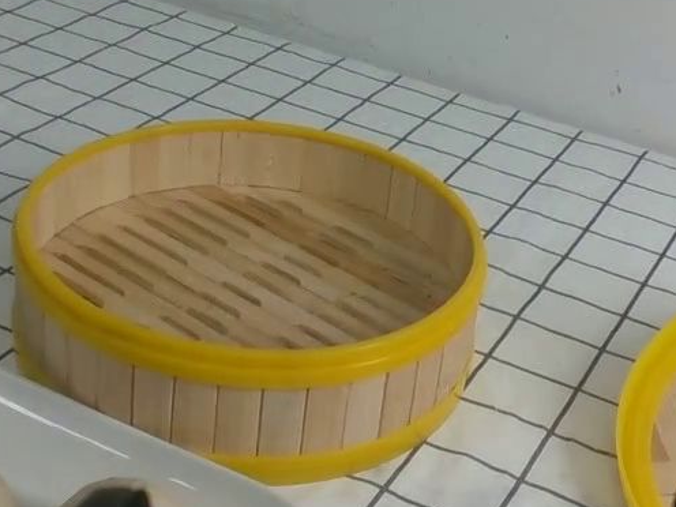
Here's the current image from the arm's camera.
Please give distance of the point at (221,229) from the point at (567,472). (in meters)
0.222 meters
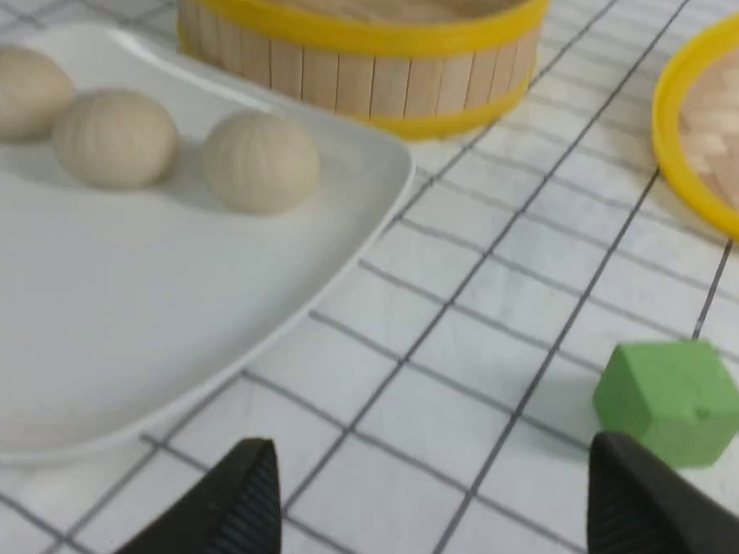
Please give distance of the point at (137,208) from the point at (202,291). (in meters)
0.064 meters
